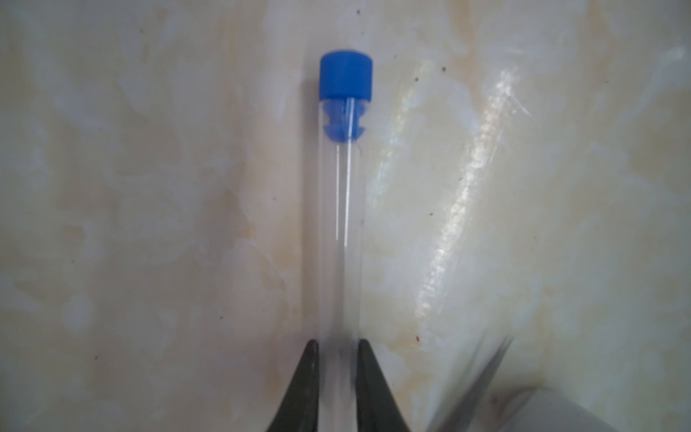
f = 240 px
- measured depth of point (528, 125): 8.1 centimeters
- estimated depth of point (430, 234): 8.9 centimeters
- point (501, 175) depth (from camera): 8.5 centimeters
